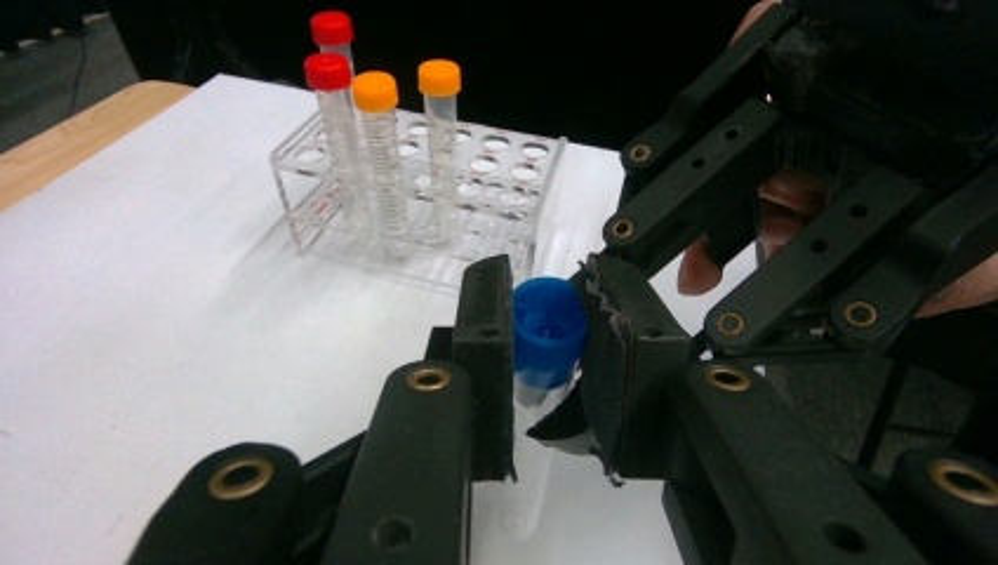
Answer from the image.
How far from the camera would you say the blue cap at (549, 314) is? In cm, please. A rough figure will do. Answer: 10
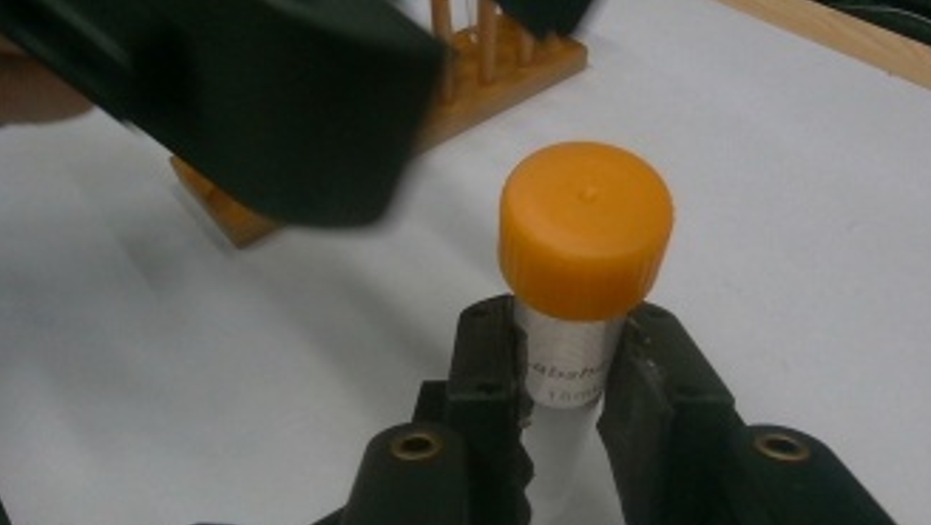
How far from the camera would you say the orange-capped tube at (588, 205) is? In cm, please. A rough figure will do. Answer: 6
